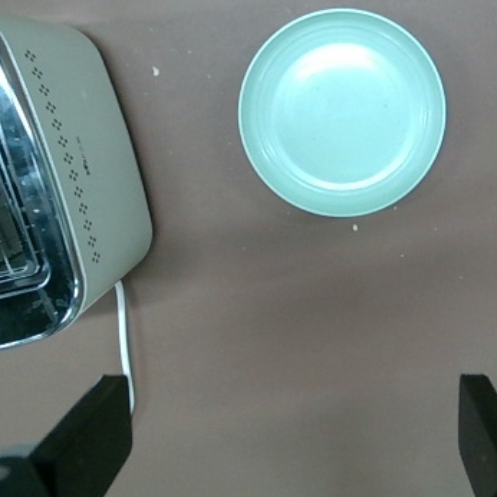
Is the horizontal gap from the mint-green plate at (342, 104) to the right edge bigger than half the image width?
no

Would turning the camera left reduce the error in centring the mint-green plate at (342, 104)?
no

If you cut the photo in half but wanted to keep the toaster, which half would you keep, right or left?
left

